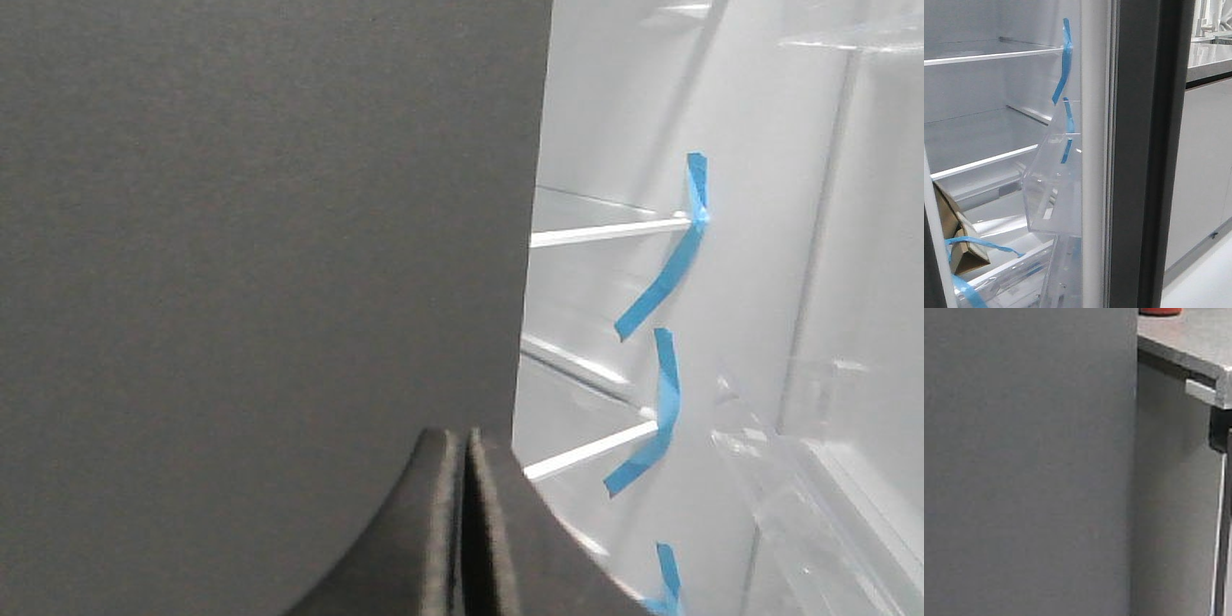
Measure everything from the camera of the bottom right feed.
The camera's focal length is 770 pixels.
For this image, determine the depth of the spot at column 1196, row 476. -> The camera is 85.0 cm from the spot at column 1196, row 476.
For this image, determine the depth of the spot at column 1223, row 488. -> The camera is 82.2 cm from the spot at column 1223, row 488.
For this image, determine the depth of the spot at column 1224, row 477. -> The camera is 82.1 cm from the spot at column 1224, row 477.
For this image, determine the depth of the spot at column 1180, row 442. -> The camera is 86.4 cm from the spot at column 1180, row 442.
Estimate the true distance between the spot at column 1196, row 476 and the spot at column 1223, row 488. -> They're about 4.0 cm apart.
